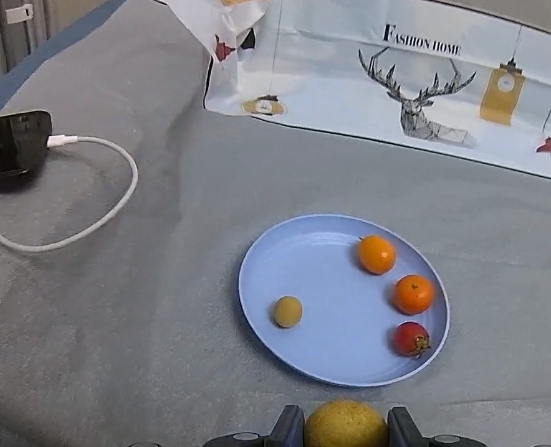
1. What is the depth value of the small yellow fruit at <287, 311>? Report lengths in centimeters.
38.8
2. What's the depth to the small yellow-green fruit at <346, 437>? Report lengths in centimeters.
11.8
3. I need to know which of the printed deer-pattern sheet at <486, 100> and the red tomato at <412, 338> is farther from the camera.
printed deer-pattern sheet
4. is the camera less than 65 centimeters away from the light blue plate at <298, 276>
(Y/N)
Y.
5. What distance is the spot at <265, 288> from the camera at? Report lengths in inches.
16.6
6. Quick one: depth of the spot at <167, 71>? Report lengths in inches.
18.4
